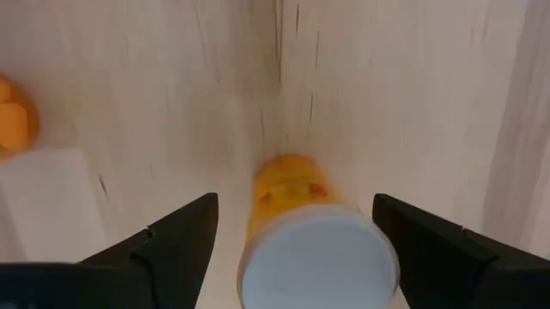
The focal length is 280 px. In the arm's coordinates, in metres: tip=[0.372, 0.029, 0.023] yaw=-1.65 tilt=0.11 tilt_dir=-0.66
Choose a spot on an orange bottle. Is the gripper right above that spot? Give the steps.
Orange bottle: pixel (314, 257)
Where the gripper would land: (299, 204)
Error right in the image ≈ -0.001 m
Error up in the image ≈ -0.002 m
Image right, in the arm's axes = (cos(yaw), sin(yaw)) = (cos(-1.65), sin(-1.65)) = (-0.079, -0.997)
Image up, in the arm's axes = (-sin(yaw), cos(yaw)) = (0.997, -0.079)
Move = error right * image right + error up * image up = -0.001 * (-0.079, -0.997) + (-0.002) * (0.997, -0.079) = (-0.002, 0.001) m
Target = tip + move = (0.372, 0.029) + (-0.002, 0.001) = (0.370, 0.030) m
Length of the move = sqrt((-0.002)^2 + 0.001^2) = 0.002 m
Lined up (within 0.02 m)? 0.002 < 0.02, so yes
